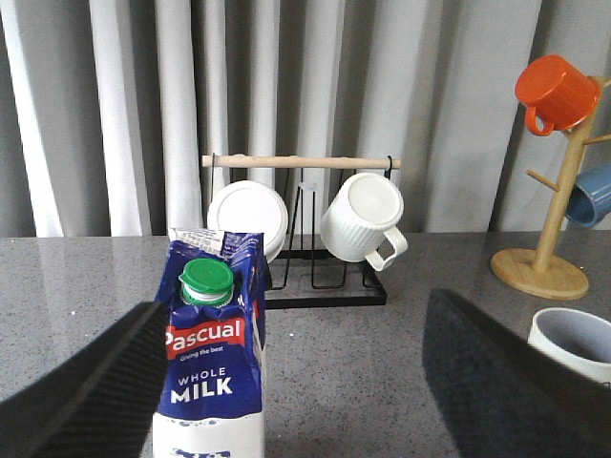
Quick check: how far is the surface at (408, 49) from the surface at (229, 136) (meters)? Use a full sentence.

From the surface at (408, 49) to the surface at (229, 136) it is 0.287 m.

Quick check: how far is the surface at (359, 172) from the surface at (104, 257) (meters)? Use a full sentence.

From the surface at (359, 172) to the surface at (104, 257) it is 0.379 m.

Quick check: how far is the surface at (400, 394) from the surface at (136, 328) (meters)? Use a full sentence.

From the surface at (400, 394) to the surface at (136, 328) it is 0.420 m.

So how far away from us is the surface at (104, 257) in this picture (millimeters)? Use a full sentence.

The distance between the lens and the surface at (104, 257) is 666 mm.

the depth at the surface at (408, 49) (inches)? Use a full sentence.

The surface at (408, 49) lies at roughly 26.1 in from the camera.

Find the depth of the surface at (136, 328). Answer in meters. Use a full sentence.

In camera coordinates, the surface at (136, 328) has a depth of 0.093 m.

